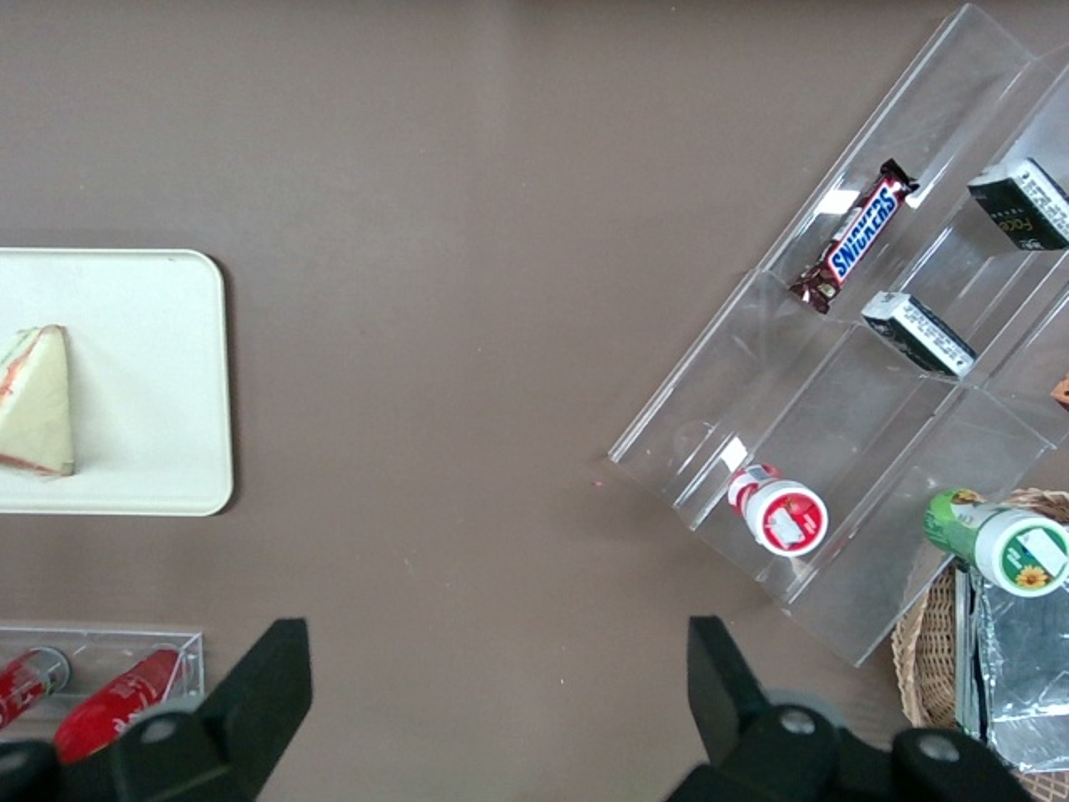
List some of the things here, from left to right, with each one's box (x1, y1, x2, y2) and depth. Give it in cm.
1. white red bottle: [727, 464, 828, 556]; 44.1 cm
2. chocolate bar: [790, 160, 919, 314]; 52.4 cm
3. chocolate bar: [862, 292, 977, 378]; 48.5 cm

